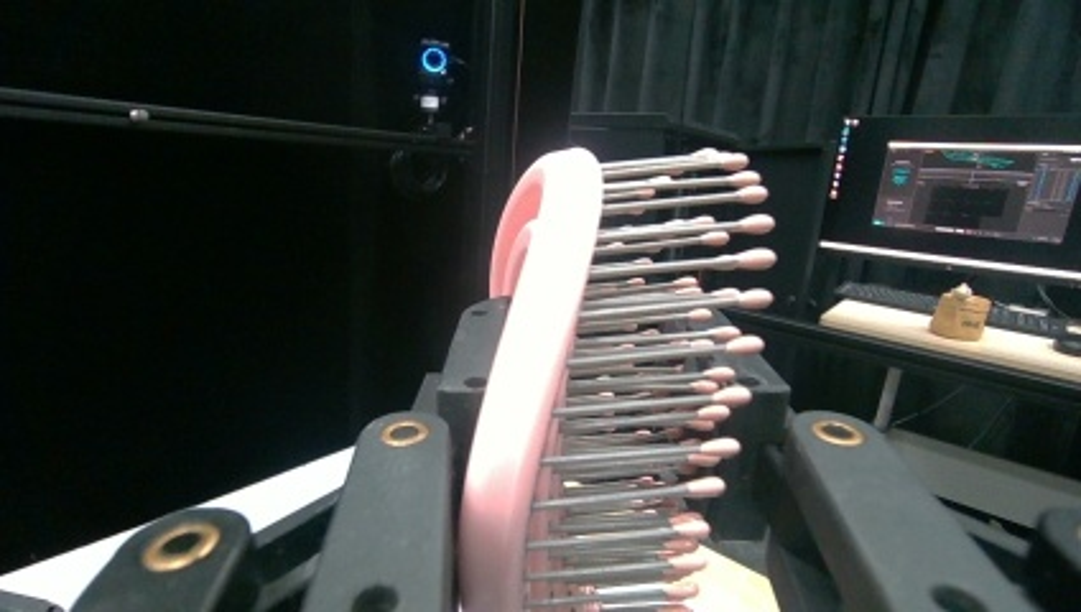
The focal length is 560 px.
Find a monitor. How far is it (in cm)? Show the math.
Location: (954, 187)
Edges: (949, 118), (949, 269)
Span in the image = 269 − 118 = 151 px
Real span ≈ 35.2 cm
Depth = focal length × real span ÷ span in the image = 560 × 35.2 ÷ 151 = 130.5 cm
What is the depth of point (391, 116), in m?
1.301
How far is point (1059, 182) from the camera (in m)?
1.187
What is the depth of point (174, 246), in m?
1.035
